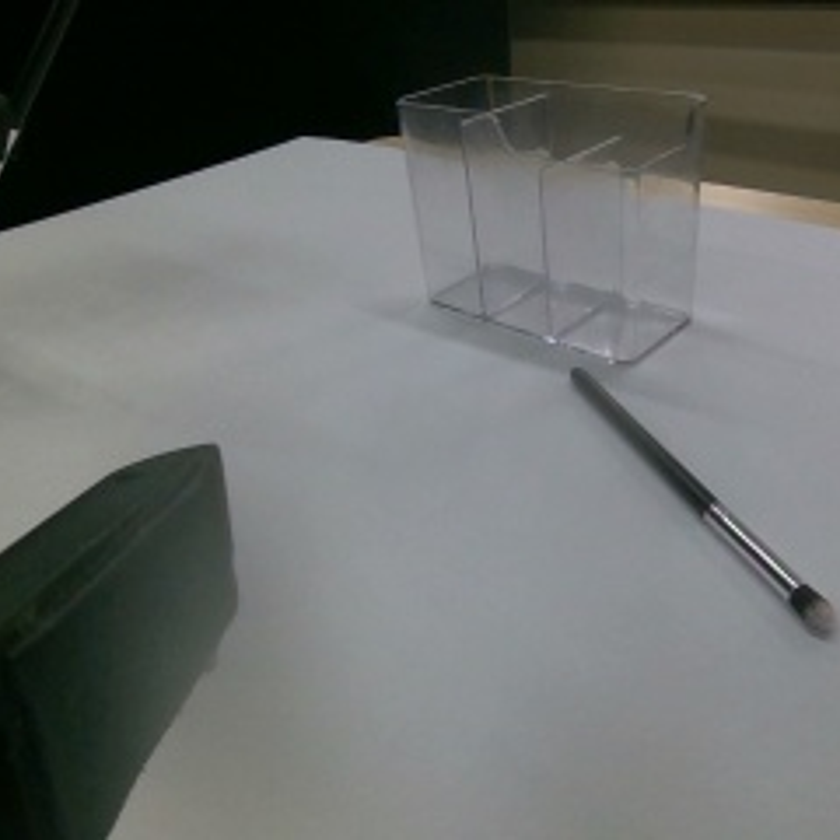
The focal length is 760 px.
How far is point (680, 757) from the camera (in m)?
0.178
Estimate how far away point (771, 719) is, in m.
0.185
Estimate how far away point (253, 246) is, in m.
0.484
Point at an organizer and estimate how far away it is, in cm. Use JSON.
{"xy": [554, 166], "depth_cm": 29.9}
